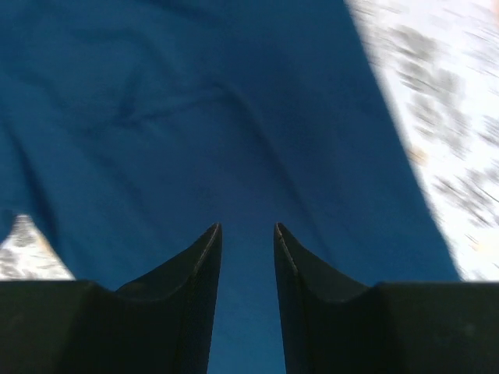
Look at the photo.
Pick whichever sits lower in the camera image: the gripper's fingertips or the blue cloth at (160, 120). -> The gripper's fingertips.
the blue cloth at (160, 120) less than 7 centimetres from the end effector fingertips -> No.
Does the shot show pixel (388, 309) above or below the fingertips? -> Below.
